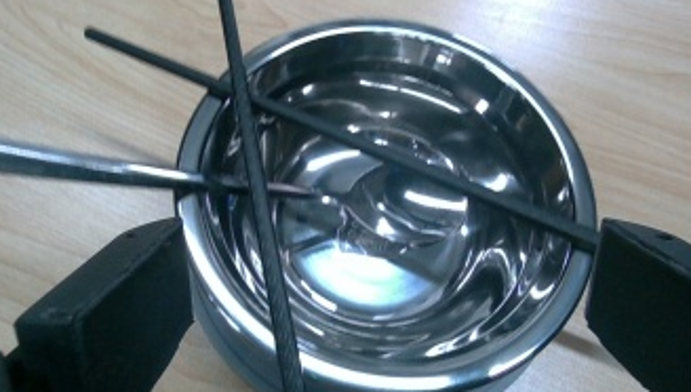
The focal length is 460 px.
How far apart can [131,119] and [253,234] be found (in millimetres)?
93

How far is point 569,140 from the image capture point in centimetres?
16.1

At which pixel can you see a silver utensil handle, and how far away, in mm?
[28, 154], 112 mm

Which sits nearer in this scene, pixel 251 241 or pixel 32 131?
pixel 251 241

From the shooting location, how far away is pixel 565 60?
9.80 inches

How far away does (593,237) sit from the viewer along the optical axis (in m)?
0.139

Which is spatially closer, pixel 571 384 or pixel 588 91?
pixel 571 384

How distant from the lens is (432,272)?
179 millimetres

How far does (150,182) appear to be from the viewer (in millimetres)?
132

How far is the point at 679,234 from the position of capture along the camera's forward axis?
0.206 metres

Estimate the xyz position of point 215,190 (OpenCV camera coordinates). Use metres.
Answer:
(-0.040, -0.002, 0.144)

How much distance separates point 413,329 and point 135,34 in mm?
194

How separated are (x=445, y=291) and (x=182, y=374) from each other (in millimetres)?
101

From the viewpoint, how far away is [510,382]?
0.167 metres

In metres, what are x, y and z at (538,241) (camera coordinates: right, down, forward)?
(0.066, 0.016, 0.155)

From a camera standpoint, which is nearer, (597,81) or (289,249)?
(289,249)

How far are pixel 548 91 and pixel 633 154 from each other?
5.1cm

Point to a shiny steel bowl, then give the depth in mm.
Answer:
(407, 234), 181 mm

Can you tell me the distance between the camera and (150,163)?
19.8cm
